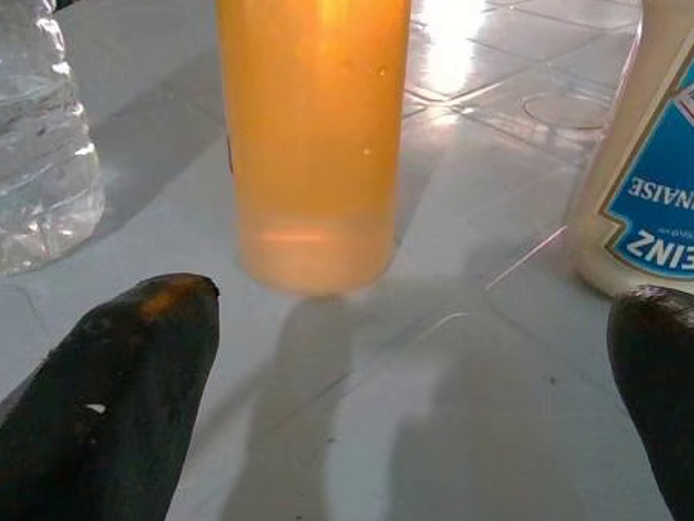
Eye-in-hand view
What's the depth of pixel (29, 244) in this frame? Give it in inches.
7.9

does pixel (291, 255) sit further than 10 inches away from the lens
No

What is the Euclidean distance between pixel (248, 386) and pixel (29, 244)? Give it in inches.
3.6

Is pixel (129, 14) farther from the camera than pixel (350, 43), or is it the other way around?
pixel (129, 14)

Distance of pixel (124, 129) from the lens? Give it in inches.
12.0

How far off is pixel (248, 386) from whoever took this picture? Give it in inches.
6.5

